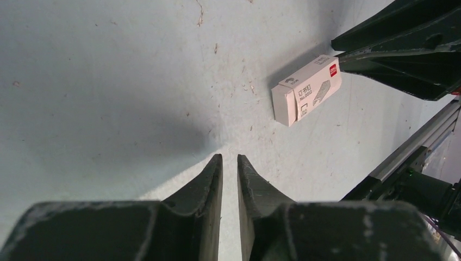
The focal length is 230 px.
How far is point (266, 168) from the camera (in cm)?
19.7
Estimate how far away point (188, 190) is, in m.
0.088
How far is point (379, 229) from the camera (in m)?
0.031
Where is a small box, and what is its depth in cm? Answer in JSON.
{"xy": [301, 92], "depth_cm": 16.9}
